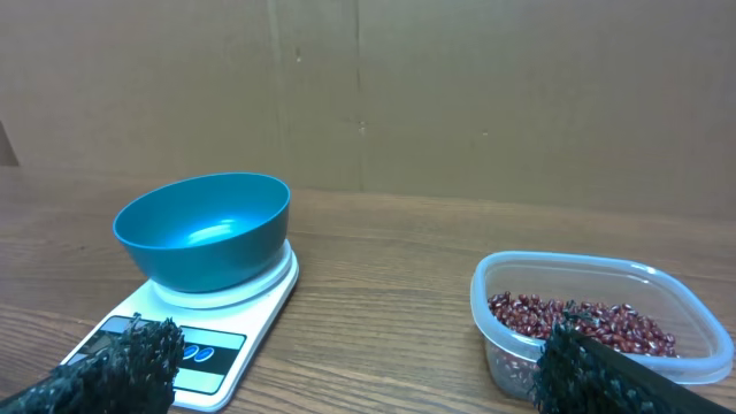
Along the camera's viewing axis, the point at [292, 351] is 333 millimeters out.
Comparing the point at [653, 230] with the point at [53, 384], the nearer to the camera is the point at [53, 384].
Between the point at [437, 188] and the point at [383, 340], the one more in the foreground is the point at [383, 340].
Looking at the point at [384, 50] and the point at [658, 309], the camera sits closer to the point at [658, 309].
